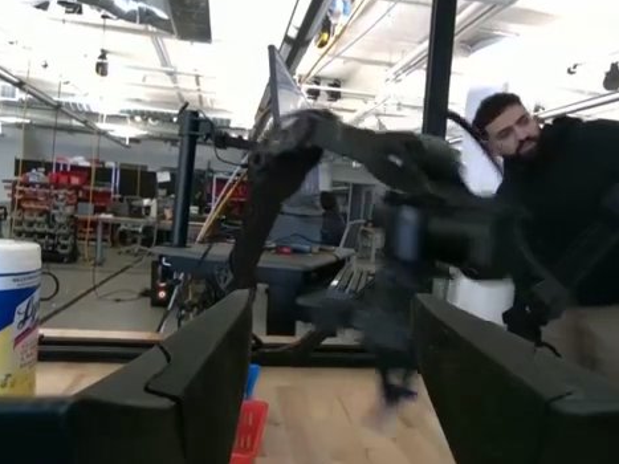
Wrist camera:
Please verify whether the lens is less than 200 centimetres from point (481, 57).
no
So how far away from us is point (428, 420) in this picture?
Roughly 61.9 centimetres.
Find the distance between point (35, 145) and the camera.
Point (35, 145) sits about 467.5 centimetres away.
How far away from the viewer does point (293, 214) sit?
Point (293, 214) sits about 140.0 centimetres away.
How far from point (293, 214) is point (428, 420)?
About 87.7 centimetres.
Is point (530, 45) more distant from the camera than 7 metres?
no
